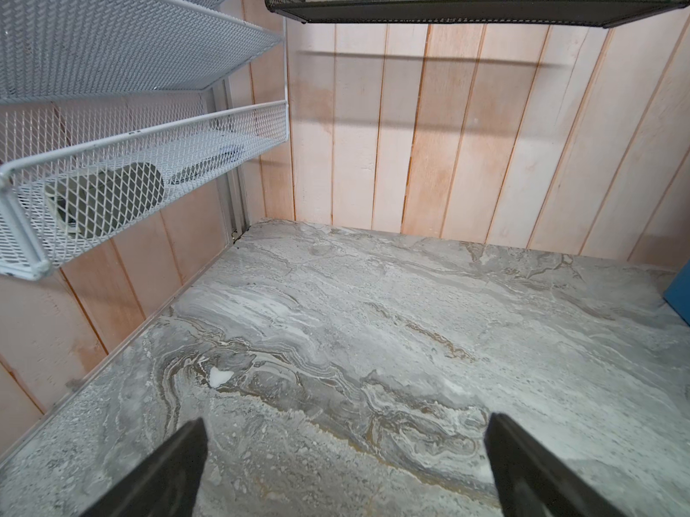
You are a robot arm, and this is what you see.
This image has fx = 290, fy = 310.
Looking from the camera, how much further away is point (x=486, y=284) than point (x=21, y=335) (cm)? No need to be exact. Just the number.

13

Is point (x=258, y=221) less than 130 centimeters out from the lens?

Yes

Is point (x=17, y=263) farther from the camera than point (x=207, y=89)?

No

